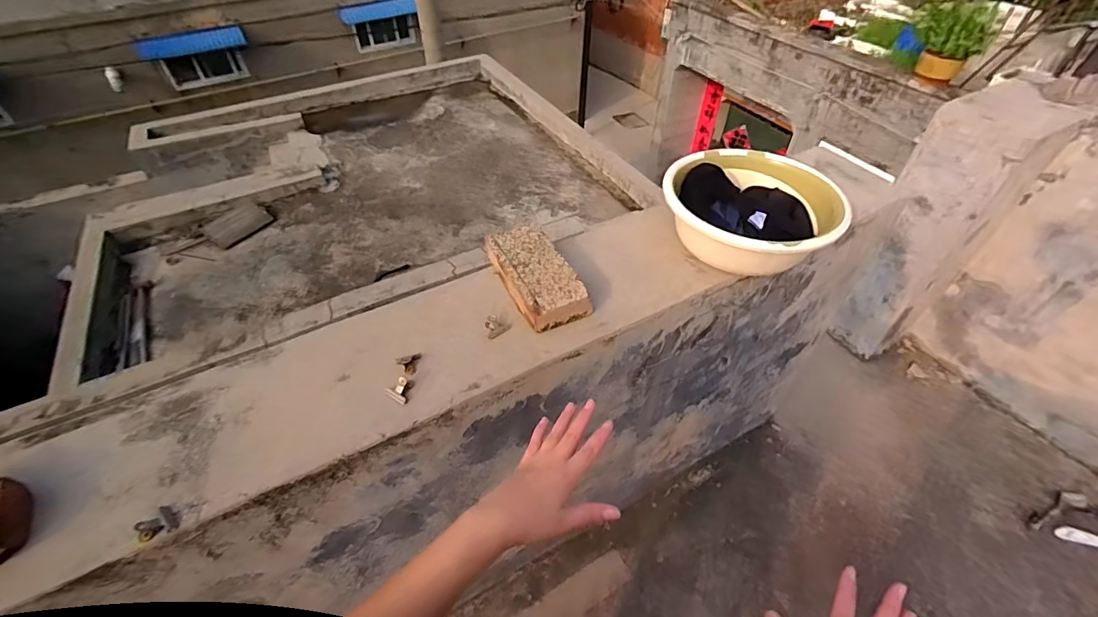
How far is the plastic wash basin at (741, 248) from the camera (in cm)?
88.3
